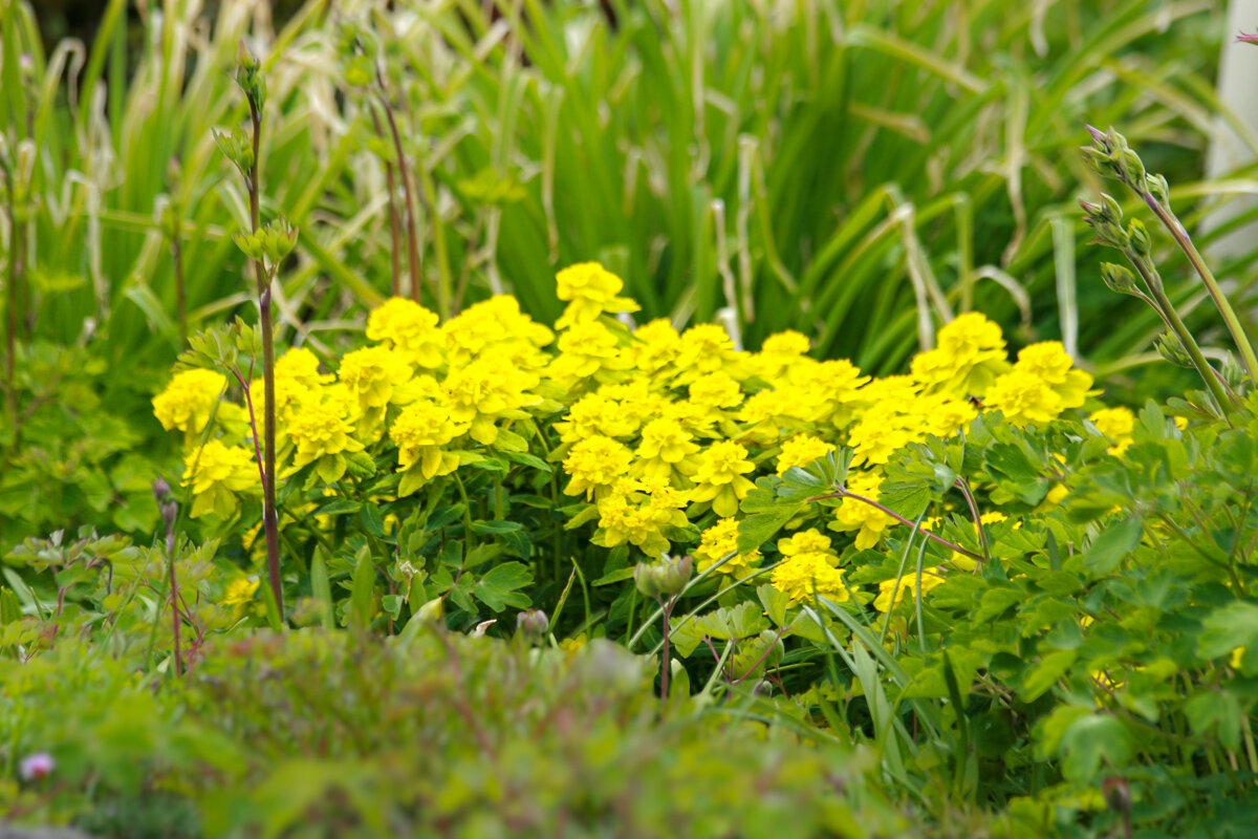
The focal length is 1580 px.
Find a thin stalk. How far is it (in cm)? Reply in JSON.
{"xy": [264, 367], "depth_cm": 78.6}
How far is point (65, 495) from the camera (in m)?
1.094
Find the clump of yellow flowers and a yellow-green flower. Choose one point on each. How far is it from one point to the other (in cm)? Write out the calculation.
Clump of yellow flowers: at (622, 422), depth ≈ 89.2 cm
Yellow-green flower: at (589, 294), depth ≈ 95.4 cm
Gap in the image plane ≈ 8.0 cm
Depth gap = 95.4 - 89.2 = 6.2 cm
Total distance = sqrt(gap in the image plane^2 + depth gap^2) = sqrt(8.0^2 + 6.2^2) = 10.1 cm
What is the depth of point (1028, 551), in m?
0.770
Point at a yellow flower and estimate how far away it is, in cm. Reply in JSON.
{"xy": [424, 439], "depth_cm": 84.3}
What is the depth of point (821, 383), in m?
0.919
